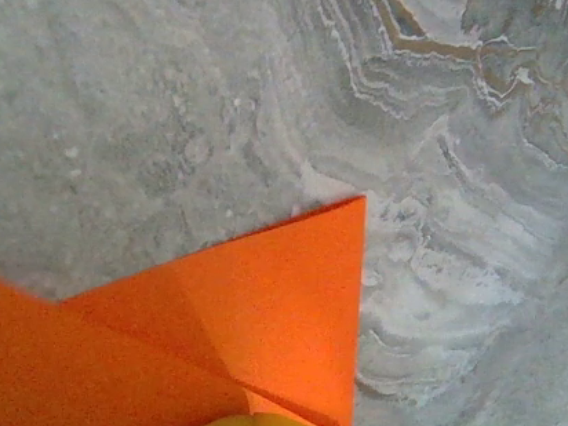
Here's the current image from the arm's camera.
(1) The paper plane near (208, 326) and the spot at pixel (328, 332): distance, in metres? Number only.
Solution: 0.031
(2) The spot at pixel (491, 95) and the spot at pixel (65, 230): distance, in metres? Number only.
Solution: 0.106
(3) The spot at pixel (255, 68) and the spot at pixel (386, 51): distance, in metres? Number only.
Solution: 0.031
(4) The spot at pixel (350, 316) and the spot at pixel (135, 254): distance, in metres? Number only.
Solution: 0.053
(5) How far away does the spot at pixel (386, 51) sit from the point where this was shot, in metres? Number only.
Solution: 0.098
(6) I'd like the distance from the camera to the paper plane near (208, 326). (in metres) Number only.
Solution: 0.081
